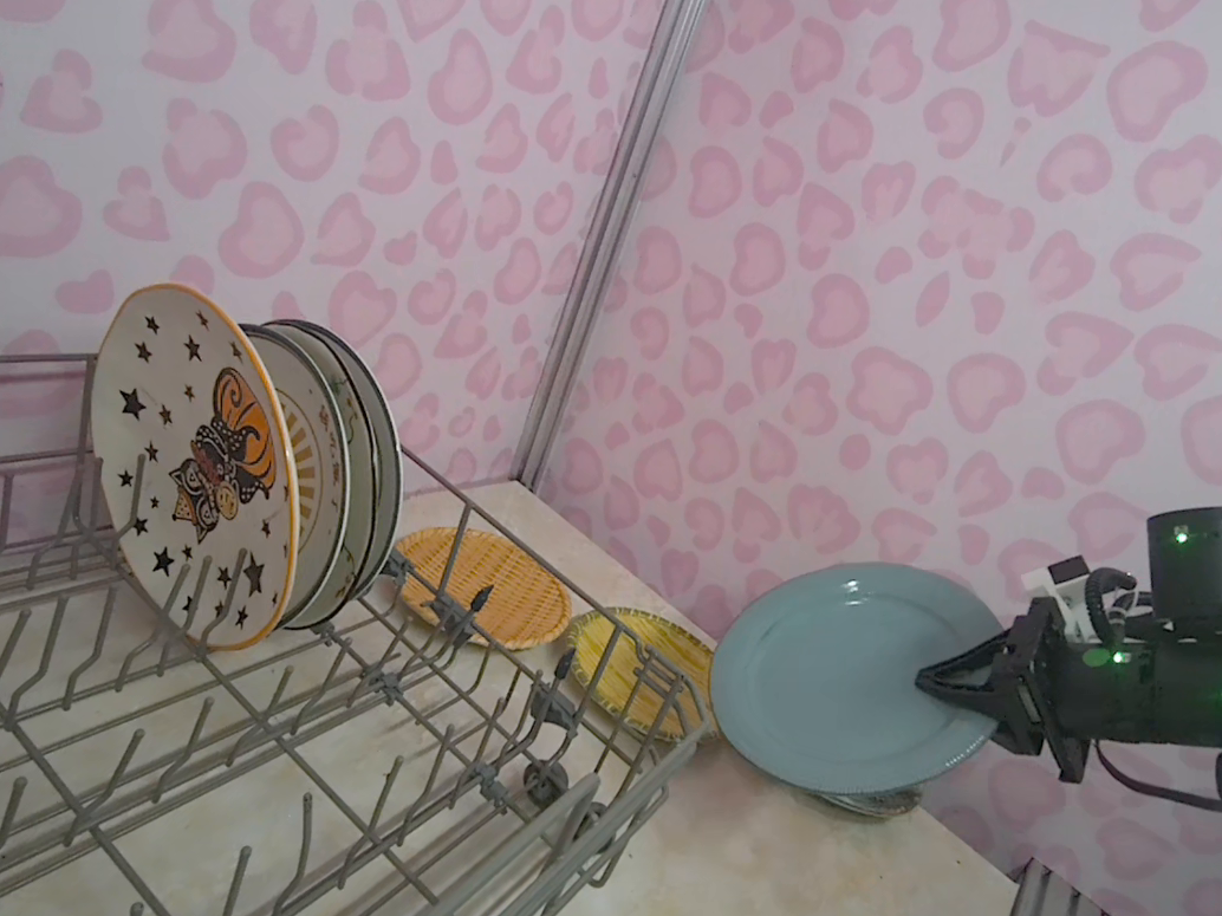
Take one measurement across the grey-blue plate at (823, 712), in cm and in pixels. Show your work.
Physical span ~ 17.9 cm
Opposite edges: (847, 793), (861, 564)
Apparent span = sqrt((861 - 847)**2 + (793 - 564)**2) = 229 px
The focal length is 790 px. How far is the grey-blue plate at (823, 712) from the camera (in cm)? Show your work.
Depth = focal length * physical span / apparent span = 790 * 17.9 / 229 = 61.8 cm
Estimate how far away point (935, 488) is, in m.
0.81
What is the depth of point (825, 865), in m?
0.67
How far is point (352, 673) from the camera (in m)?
0.62
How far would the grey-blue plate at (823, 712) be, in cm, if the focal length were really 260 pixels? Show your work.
Depth = focal length * physical span / apparent span = 260 * 17.9 / 229 = 20.3 cm
